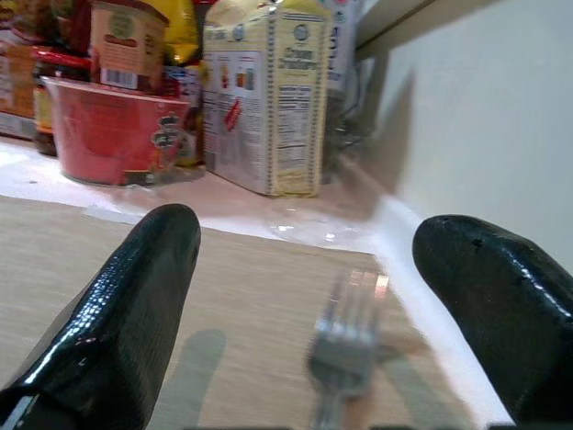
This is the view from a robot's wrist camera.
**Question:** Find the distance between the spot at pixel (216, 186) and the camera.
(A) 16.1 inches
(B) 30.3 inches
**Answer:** (A)

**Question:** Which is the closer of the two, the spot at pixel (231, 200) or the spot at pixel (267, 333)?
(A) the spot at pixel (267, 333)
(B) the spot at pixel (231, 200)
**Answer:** (A)

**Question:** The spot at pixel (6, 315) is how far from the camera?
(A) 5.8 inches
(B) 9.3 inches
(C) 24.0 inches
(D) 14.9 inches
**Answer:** (A)

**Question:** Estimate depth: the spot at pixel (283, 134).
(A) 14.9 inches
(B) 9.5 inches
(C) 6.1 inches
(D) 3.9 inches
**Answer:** (A)

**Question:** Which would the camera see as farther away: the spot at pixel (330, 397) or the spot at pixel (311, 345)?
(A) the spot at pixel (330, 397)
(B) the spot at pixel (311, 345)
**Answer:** (B)

